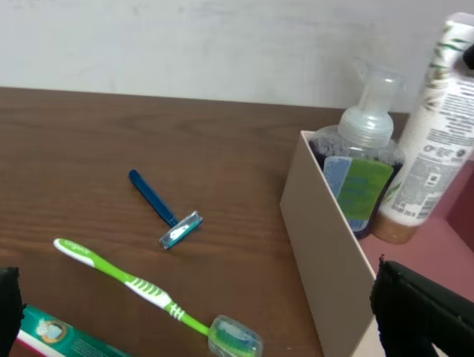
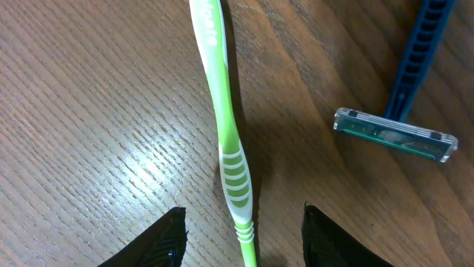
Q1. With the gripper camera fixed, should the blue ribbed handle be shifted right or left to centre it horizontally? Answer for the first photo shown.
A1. Right.

